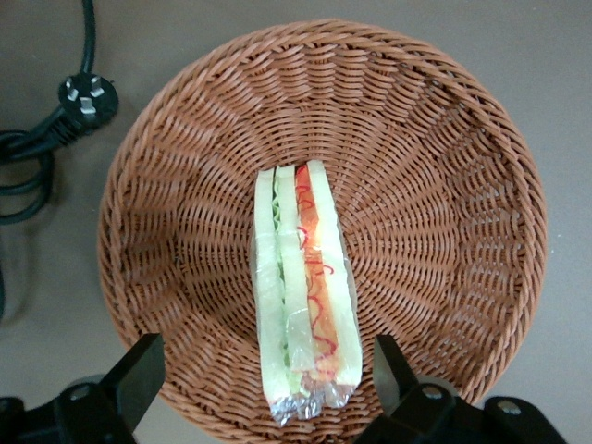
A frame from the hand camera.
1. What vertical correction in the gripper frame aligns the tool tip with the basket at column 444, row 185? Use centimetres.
In the tool frame, the vertical correction needed to align with the basket at column 444, row 185 is 6.5 cm up.
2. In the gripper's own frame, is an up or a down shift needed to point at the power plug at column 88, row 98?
To aim directly at the power plug at column 88, row 98, the end effector must shift, in its own frame, up.
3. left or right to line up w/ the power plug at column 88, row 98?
With respect to the fingers, the power plug at column 88, row 98 is located on the left.
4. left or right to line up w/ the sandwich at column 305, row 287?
With respect to the fingers, the sandwich at column 305, row 287 is located on the right.
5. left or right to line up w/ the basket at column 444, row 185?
With respect to the fingers, the basket at column 444, row 185 is located on the right.
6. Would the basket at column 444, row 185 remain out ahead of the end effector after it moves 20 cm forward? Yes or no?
no
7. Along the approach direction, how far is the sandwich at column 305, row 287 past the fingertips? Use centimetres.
Depth-wise, along the approach, the sandwich at column 305, row 287 lies in front of the fingers by 3.5 cm.
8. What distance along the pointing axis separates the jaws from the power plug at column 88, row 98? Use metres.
Along the gripper's pointing direction, the power plug at column 88, row 98 lies ahead of the fingertips by 0.100 m.
